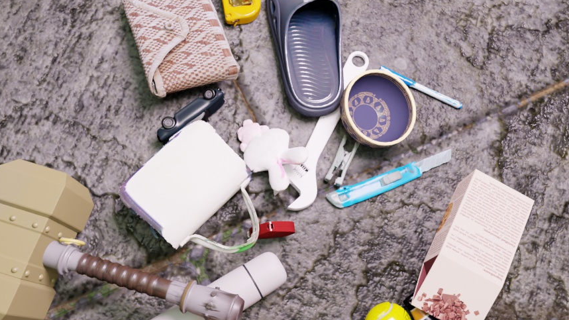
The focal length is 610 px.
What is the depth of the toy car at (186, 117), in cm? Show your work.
Edges: (157, 137), (224, 93)
Physical size ≈ 11.3 cm
Size in pixels = √((224 - 157)² + (137 - 93)²) = 80 px
Depth = focal length × physical size / size in pixels = 610 × 11.3 / 80 = 86.2 cm
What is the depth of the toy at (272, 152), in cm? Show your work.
Edges: (237, 135), (289, 180)
Physical size ≈ 9.8 cm
Size in pixels = √((289 - 237)² + (180 - 135)²) = 69 px
Depth = focal length × physical size / size in pixels = 610 × 9.8 / 69 = 86.6 cm
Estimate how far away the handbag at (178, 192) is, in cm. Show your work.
Edges: (144, 220), (226, 141)
Physical size ≈ 15.1 cm
Size in pixels = √((226 - 144)² + (220 - 141)²) = 114 px
Depth = focal length × physical size / size in pixels = 610 × 15.1 / 114 = 80.8 cm
